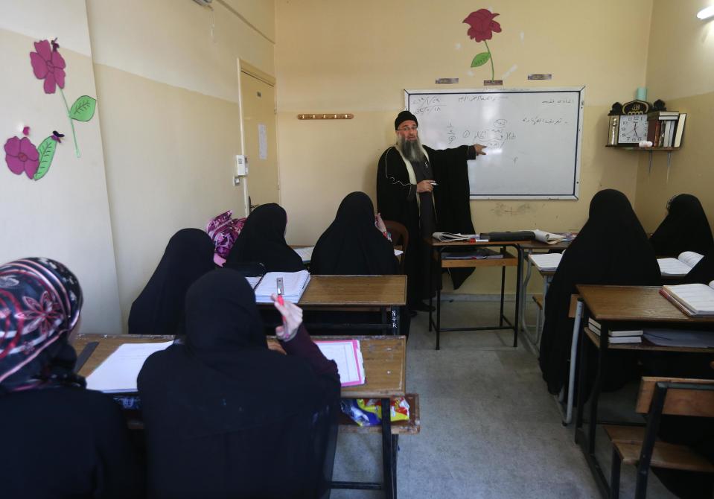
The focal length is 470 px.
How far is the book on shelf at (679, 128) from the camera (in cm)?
372.7
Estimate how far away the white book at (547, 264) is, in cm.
297.5
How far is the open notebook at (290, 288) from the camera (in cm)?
229.1
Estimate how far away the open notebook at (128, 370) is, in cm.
150.1
